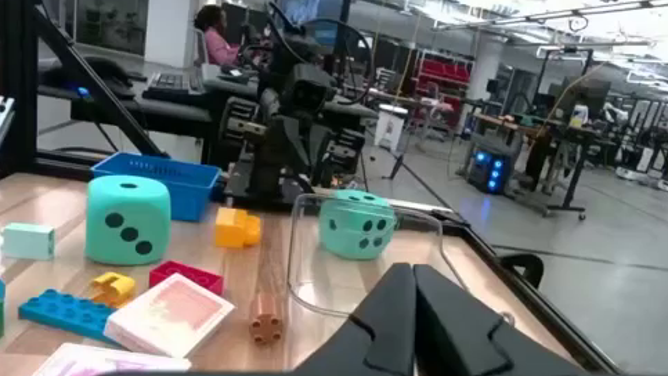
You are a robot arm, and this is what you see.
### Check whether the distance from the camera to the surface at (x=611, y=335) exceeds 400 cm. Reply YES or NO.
NO.

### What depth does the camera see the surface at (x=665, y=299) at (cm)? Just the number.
306.7

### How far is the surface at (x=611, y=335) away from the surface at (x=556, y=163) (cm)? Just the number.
272.9

